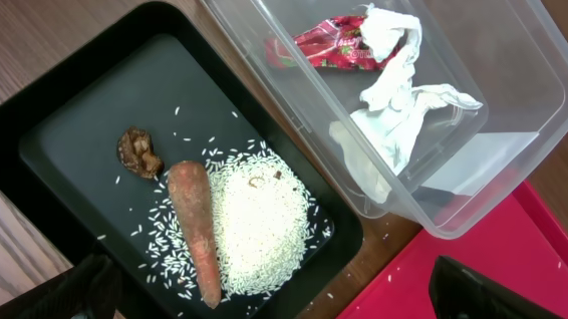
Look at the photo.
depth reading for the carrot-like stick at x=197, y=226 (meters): 0.26
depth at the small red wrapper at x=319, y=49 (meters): 0.31
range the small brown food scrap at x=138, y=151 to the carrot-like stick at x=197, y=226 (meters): 0.08
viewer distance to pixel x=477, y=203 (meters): 0.24
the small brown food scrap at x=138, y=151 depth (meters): 0.26
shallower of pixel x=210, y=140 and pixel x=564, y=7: pixel x=210, y=140
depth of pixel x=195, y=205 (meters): 0.26
